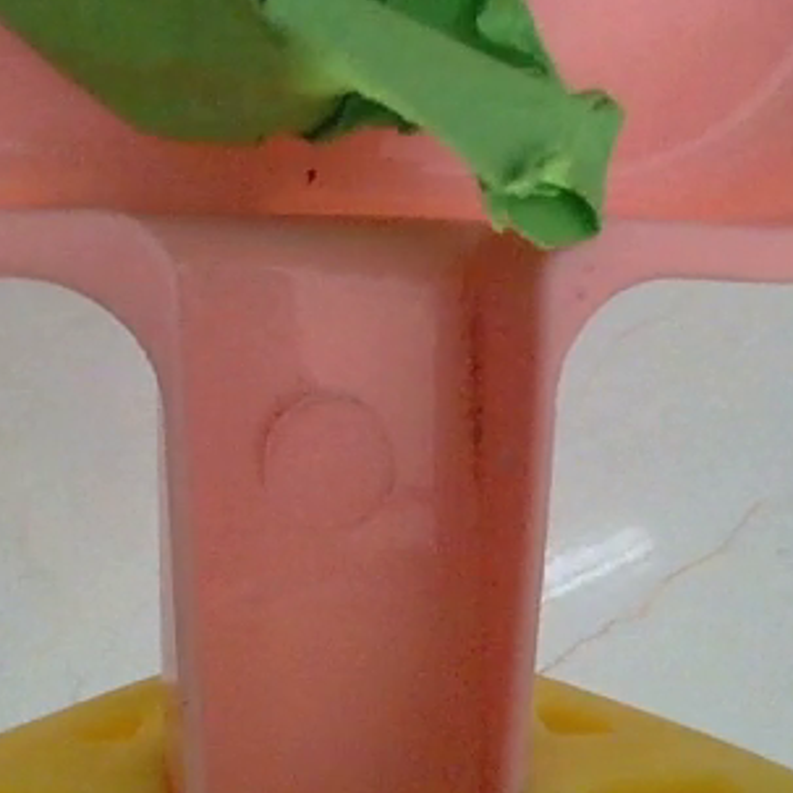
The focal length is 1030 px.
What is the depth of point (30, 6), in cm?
8.5
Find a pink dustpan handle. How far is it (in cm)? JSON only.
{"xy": [357, 372], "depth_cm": 7.1}
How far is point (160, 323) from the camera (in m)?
0.064
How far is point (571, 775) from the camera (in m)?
0.073
